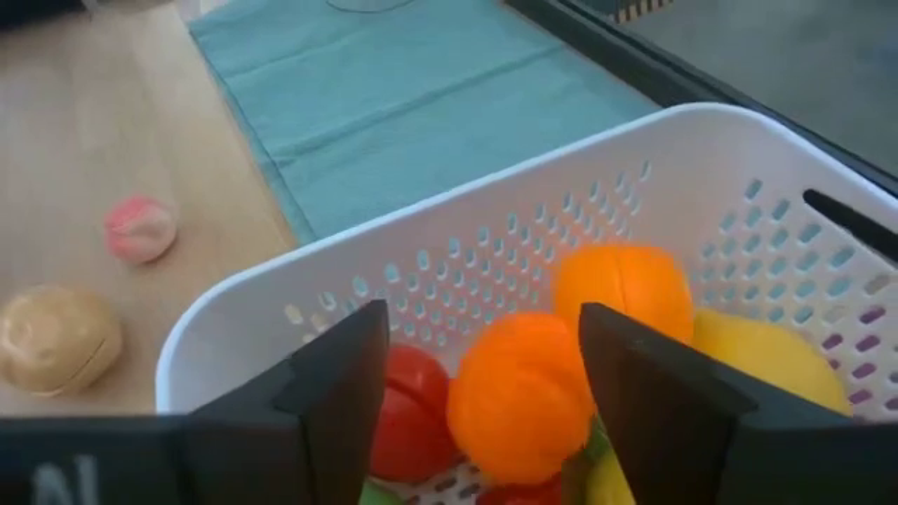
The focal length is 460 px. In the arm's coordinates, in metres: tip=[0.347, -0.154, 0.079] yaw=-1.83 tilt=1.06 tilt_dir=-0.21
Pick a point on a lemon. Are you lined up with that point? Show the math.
Lemon: pixel (749, 344)
Going straight down, the gripper lands at: (493, 390)
Gap right in the image ≈ 0.087 m
Gap up in the image ≈ 0.017 m
Image right, in the arm's axes = (cos(yaw), sin(yaw)) = (cos(-1.83), sin(-1.83)) = (-0.256, -0.967)
Image up, in the arm's axes = (-sin(yaw), cos(yaw)) = (0.967, -0.256)
Move = gap right * image right + gap up * image up = 0.087 * (-0.256, -0.967) + 0.017 * (0.967, -0.256) = (-0.006, -0.088) m
Target = tip + move = (0.347, -0.154) + (-0.006, -0.088) = (0.341, -0.242) m
Distance to move = sqrt((-0.006)^2 + (-0.088)^2) = 0.088 m
Lined up (within 0.02 m)? 0.088 >= 0.02, so no
